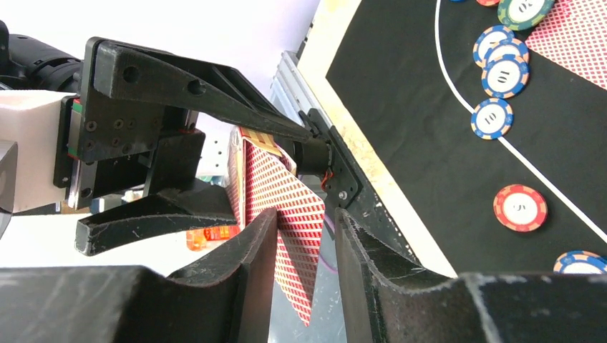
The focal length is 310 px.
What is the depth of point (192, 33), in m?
0.593
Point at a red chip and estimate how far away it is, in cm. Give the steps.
Pixel: (519, 203)
Edge pixels: (510, 228), (530, 188)
Size in pixels = √((530 - 510)² + (228 - 188)²) = 45 px
Actual size ≈ 3.9 cm
Depth = focal length × actual size / size in pixels = 310 × 3.9 / 45 = 26.9 cm
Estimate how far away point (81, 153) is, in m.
0.150
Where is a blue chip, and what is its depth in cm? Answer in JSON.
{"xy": [498, 32], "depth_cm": 29.3}
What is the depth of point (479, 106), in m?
0.308
